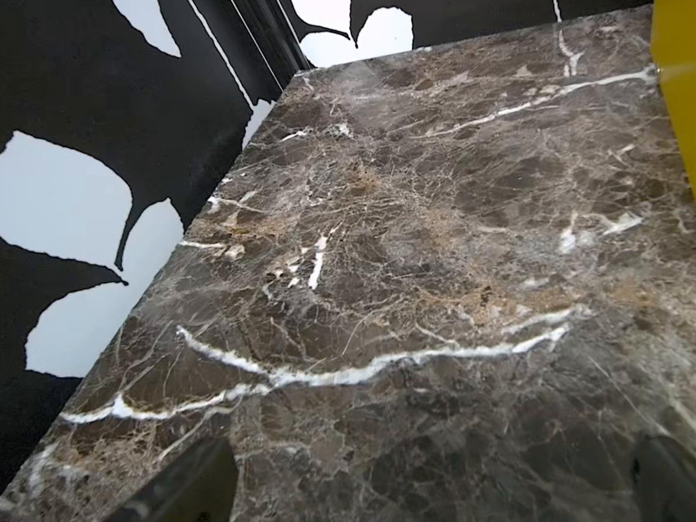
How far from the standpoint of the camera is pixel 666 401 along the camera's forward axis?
14.0 cm

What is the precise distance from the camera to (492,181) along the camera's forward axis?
0.798ft

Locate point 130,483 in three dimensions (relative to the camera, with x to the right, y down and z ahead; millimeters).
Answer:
(-96, 95, 228)

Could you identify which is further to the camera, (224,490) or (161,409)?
(161,409)

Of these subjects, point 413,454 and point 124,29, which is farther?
point 124,29

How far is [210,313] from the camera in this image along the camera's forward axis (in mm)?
278

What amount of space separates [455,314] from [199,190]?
28.0 centimetres

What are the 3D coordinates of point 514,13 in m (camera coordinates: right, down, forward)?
(0.158, -0.222, 0.357)

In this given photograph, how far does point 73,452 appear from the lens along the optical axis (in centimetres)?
25.7

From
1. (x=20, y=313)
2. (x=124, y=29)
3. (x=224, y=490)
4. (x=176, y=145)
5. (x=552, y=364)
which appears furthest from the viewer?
(x=176, y=145)

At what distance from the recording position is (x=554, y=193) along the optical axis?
0.713 feet

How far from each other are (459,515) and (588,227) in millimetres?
137

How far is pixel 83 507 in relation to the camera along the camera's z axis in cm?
23.3

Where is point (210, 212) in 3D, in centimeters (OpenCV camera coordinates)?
(-10.2, -3.7, 35.0)

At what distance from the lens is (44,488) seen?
9.85 inches

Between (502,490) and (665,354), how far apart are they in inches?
3.19

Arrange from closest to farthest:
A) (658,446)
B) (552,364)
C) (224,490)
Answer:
1. (658,446)
2. (224,490)
3. (552,364)

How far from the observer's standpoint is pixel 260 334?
249 mm

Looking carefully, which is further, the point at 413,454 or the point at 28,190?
the point at 28,190

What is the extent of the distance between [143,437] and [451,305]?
16.6cm

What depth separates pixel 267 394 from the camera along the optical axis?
0.224 metres

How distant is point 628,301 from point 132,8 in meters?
0.395

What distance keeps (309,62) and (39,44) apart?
0.248 m
